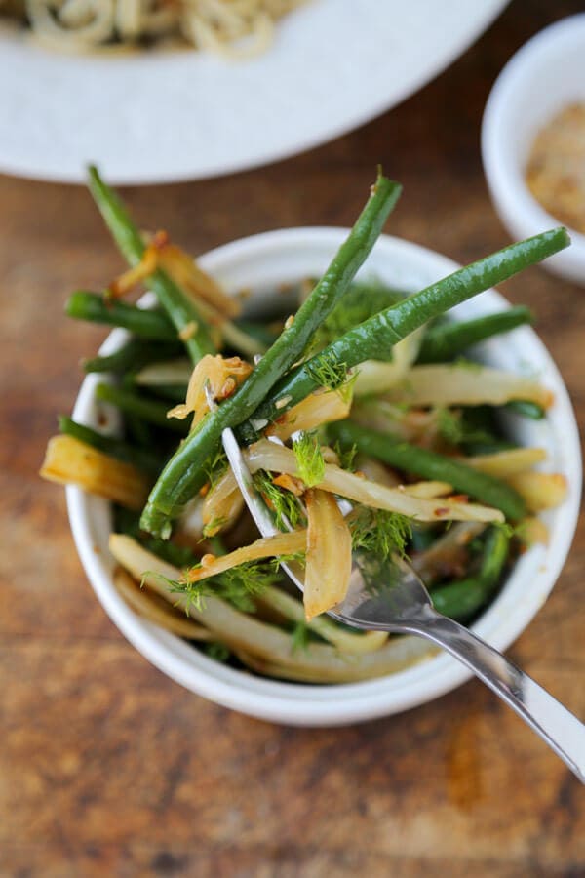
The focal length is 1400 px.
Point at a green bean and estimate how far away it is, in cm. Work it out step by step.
Pixel: (268, 366)
Endpoints: (145, 527), (400, 187)
Size in pixels = √((400 − 145)² + (527 − 187)²) = 425 px
Physical size ≈ 8.8 cm
Distance = focal length × physical size ÷ size in pixels = 1400 × 8.8 ÷ 425 = 29.0 cm
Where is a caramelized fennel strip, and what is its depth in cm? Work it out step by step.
Pixel: (265, 633)
Endpoints: (110, 548), (403, 668)
Size in pixels = √((403 − 110)² + (668 − 548)²) = 317 px
Physical size ≈ 7.6 cm
Distance = focal length × physical size ÷ size in pixels = 1400 × 7.6 ÷ 317 = 33.6 cm
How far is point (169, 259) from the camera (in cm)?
35.3
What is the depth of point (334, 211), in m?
0.43
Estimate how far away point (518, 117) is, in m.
0.41
